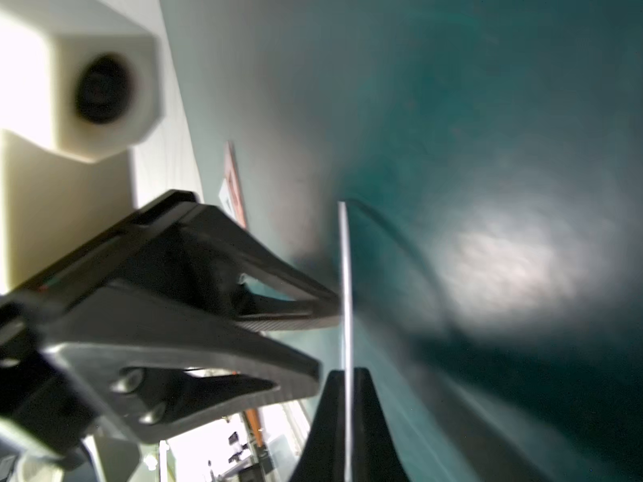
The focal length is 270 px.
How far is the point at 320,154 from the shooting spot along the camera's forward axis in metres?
0.116

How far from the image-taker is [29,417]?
0.304ft

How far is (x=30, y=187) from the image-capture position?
87mm

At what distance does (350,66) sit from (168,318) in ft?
0.324

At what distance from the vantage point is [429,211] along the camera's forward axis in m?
0.072

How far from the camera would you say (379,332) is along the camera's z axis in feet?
0.351

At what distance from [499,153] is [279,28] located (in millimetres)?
115

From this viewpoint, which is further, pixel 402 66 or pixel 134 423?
pixel 134 423

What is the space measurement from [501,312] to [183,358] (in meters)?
0.095

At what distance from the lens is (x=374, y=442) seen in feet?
0.218

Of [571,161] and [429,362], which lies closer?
[571,161]

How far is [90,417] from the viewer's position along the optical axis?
0.362 feet

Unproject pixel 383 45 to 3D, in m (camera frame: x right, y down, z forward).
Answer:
(0.018, -0.051, 0.073)

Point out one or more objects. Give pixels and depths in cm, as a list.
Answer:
- protractor [342,250]: 11.3 cm

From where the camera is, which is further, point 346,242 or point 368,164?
point 346,242

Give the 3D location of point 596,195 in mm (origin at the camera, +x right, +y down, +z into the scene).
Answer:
(46, -7, 42)

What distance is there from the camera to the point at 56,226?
0.327ft

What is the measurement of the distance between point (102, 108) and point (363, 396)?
0.355 ft
